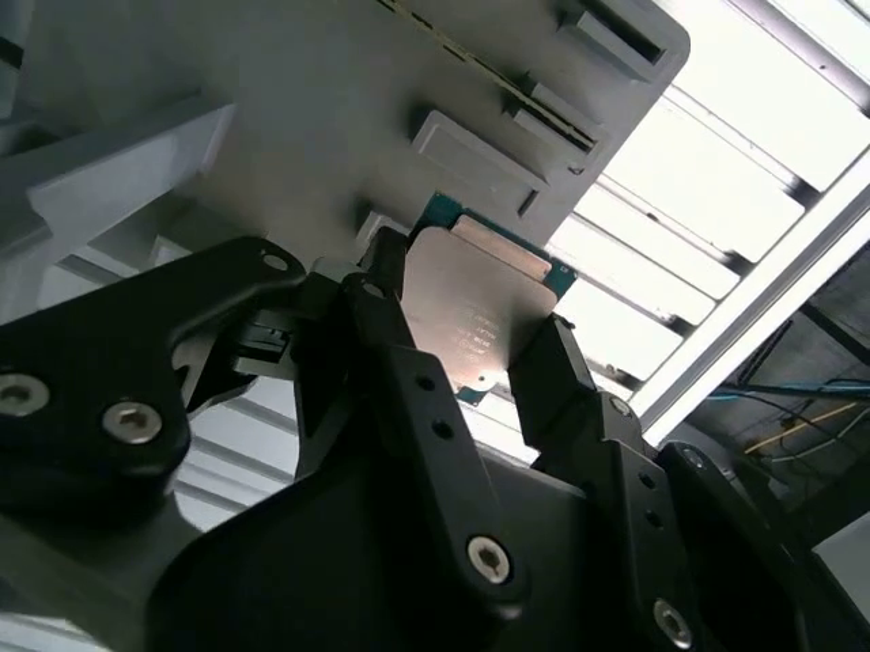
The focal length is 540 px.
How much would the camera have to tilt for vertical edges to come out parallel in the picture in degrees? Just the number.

59

